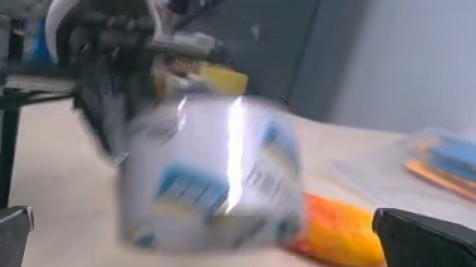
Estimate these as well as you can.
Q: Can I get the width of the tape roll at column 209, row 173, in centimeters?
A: 7.3 centimeters.
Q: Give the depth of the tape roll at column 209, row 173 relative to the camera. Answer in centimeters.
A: 18.4 centimeters.
